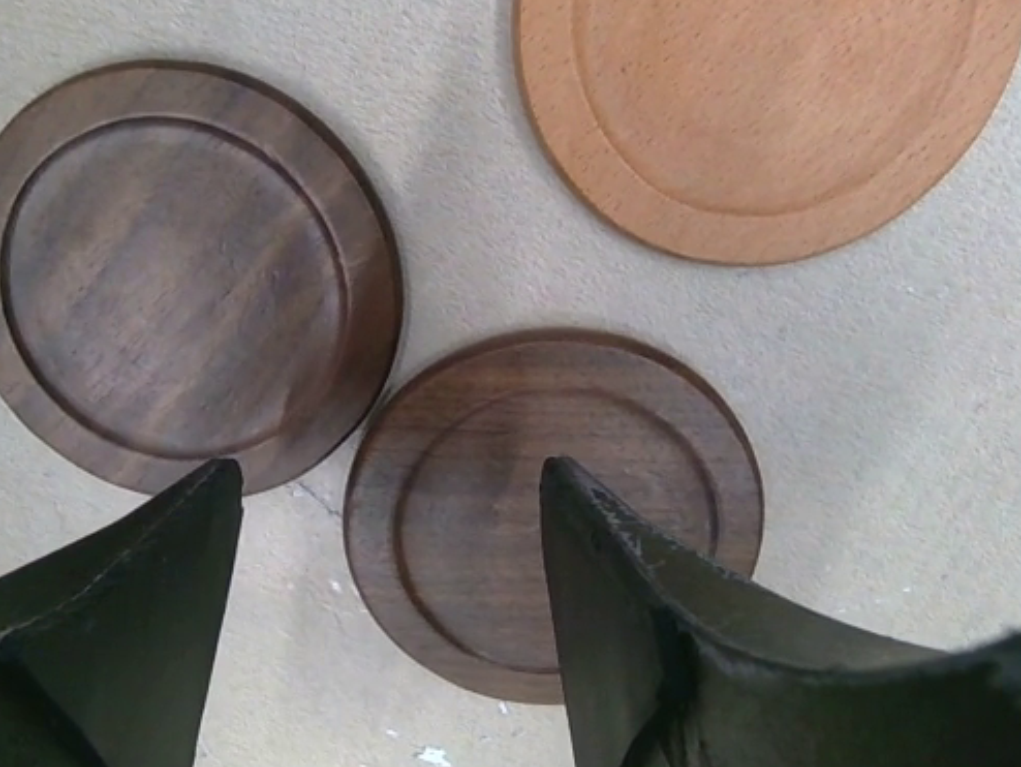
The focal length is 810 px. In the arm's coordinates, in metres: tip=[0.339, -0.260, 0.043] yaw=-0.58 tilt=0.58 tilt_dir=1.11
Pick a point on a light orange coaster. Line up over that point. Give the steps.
Light orange coaster: pixel (769, 34)
Spot straight below the gripper: (400, 437)
Error right in the picture: about 0.067 m
Error up in the picture: about 0.080 m
Picture right, in the arm's axes = (cos(yaw), sin(yaw)) = (cos(-0.58), sin(-0.58)) = (0.836, -0.548)
Picture up, in the arm's axes = (-sin(yaw), cos(yaw)) = (0.548, 0.836)
Move = error right * picture right + error up * picture up = 0.067 * (0.836, -0.548) + 0.080 * (0.548, 0.836) = (0.100, 0.030) m
New position = tip + move = (0.339, -0.260) + (0.100, 0.030) = (0.439, -0.230) m
Length of the move = sqrt(0.100^2 + 0.030^2) = 0.104 m
Lined up already (within 0.02 m)? 0.104 >= 0.02, so no
